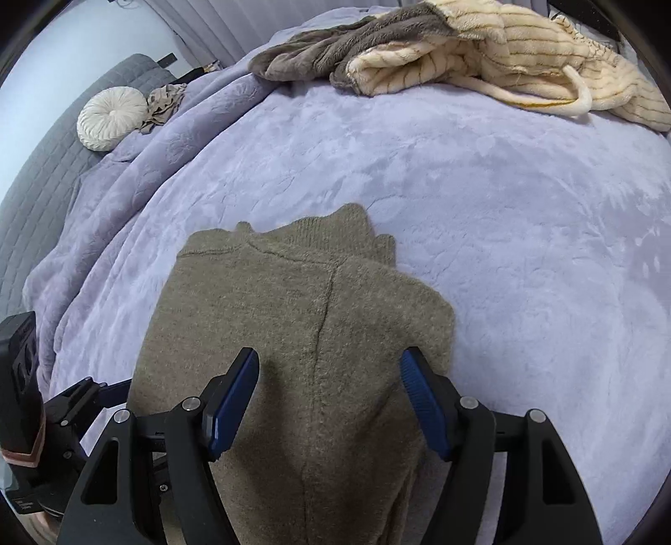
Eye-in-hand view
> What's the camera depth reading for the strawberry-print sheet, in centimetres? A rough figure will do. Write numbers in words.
can't see any strawberry-print sheet
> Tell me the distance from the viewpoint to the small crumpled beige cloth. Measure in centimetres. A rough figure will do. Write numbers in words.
sixty-eight centimetres
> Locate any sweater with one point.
(302, 335)
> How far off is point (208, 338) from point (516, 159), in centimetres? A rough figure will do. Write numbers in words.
twenty-four centimetres
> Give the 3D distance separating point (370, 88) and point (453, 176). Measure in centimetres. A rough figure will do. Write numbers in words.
eighteen centimetres
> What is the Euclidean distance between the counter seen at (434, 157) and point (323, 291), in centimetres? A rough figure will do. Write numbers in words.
can't see any counter
